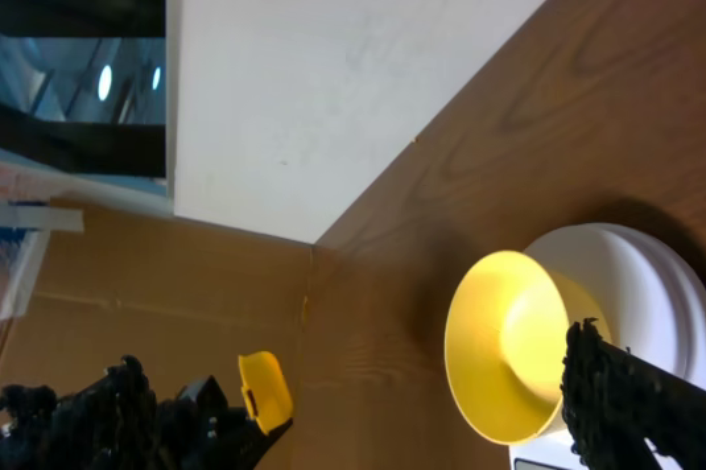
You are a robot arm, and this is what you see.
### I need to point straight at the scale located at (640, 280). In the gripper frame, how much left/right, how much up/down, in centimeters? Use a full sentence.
Aligning the claw with the scale located at (640, 280) in the gripper frame takes 16.4 centimeters to the right and 5.1 centimeters down.

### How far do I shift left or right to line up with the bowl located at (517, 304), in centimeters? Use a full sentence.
The sideways correction needed to align the end effector with the bowl located at (517, 304) is 12.8 centimeters to the right.

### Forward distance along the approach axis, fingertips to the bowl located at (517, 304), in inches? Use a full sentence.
The forward offset of the bowl located at (517, 304) from the gripper's fingertips along the gripper's pointing direction is 7.5 inches.

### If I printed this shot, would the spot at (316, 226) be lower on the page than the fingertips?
Nope.

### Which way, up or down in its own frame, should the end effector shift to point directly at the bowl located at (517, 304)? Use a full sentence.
To aim directly at the bowl located at (517, 304), the end effector must shift, in its own frame, down.

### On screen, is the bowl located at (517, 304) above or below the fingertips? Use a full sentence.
The bowl located at (517, 304) appears above the fingertips in the picture.

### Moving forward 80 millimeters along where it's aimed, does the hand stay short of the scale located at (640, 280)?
yep

